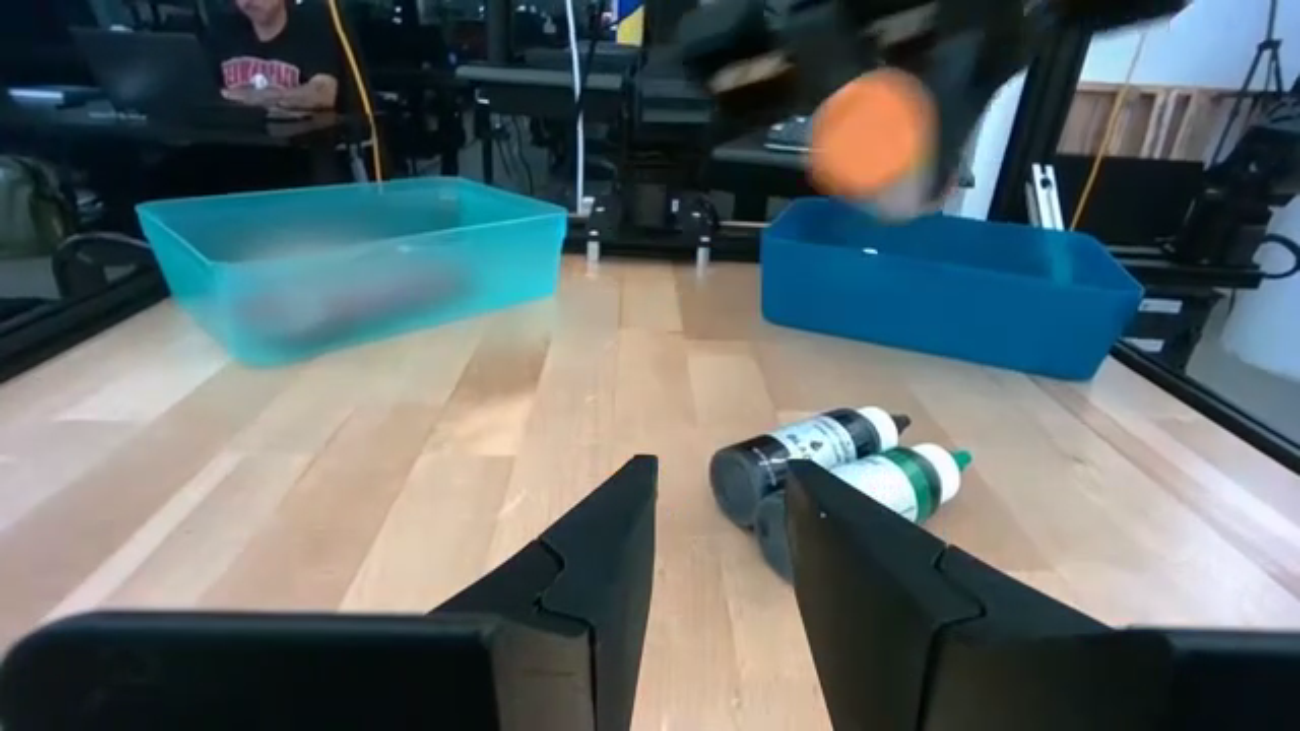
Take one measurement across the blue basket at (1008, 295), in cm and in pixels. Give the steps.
Real size ~ 24.5 cm
Edge pixels: (762, 251), (1130, 316)
Size in pixels = sqrt((1130 - 762)**2 + (316 - 251)**2) = 374 px
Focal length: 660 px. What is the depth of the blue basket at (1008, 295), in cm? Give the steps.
Distance = focal length * real size / size in pixels = 660 * 24.5 / 374 = 43.2 cm
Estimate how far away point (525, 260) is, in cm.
51.1
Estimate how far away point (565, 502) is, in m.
0.30
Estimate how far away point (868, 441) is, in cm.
30.8
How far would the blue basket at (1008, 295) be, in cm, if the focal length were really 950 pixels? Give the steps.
Distance = focal length * real size / size in pixels = 950 * 24.5 / 374 = 62.2 cm
